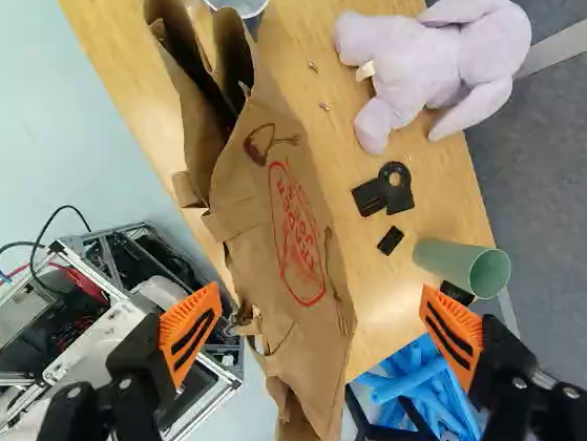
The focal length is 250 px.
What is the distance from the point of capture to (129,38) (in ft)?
1.395

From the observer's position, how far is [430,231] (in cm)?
54.4

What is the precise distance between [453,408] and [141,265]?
168.4 centimetres

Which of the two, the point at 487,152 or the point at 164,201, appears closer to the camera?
the point at 487,152

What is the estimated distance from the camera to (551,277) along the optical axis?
49.6cm

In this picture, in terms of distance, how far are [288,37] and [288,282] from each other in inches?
17.24

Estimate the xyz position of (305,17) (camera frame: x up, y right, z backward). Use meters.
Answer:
(0.363, 0.023, -0.469)

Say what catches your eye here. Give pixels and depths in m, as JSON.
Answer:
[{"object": "lilac plush toy", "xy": [440, 55], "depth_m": 0.377}, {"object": "bag", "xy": [279, 207], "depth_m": 0.296}, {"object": "green cup", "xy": [465, 268], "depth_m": 0.385}]

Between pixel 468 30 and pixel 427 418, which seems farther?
pixel 427 418

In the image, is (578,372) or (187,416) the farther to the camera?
(578,372)

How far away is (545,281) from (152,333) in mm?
775

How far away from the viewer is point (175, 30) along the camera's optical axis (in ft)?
0.499

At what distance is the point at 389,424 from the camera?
1.286 m

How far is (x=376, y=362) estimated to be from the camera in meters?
0.542

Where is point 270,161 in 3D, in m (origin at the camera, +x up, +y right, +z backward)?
(0.066, -0.025, -0.290)

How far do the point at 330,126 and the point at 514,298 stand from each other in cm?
69.7

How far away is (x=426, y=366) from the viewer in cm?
112.4

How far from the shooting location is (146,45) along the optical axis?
16.89 inches
